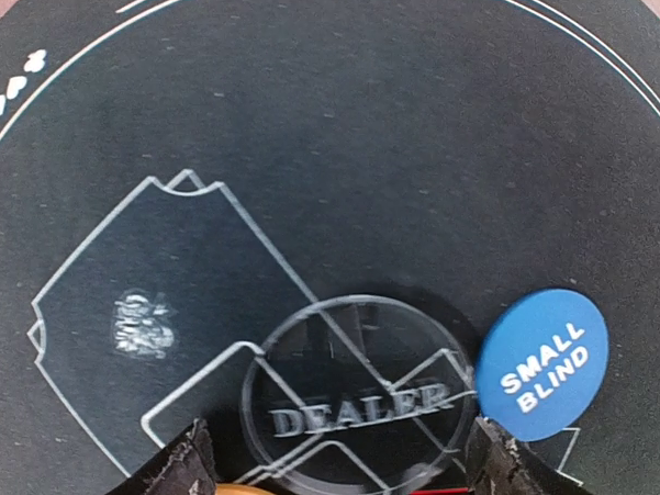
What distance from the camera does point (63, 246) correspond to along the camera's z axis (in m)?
0.091

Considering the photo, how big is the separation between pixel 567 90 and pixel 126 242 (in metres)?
0.141

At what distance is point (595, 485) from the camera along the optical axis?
99 millimetres

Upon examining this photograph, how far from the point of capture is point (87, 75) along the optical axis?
0.297ft

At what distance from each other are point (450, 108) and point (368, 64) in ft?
0.084

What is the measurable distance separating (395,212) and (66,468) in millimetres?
140

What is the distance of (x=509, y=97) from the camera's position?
3.73 inches

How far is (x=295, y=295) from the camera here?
94 millimetres

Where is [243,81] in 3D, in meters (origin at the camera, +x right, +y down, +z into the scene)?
(-0.024, -0.045, 0.092)

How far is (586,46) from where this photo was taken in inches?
3.76

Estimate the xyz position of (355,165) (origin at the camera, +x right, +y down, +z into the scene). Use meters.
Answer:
(0.006, -0.021, 0.094)

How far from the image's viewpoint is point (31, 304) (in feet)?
0.299

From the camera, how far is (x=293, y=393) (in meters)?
0.094

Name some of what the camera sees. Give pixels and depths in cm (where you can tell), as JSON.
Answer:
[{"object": "clear DEALER disc", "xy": [359, 397]}, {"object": "blue SMALL BLIND disc", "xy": [541, 362], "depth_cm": 9.4}]

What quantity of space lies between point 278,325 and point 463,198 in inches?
2.33
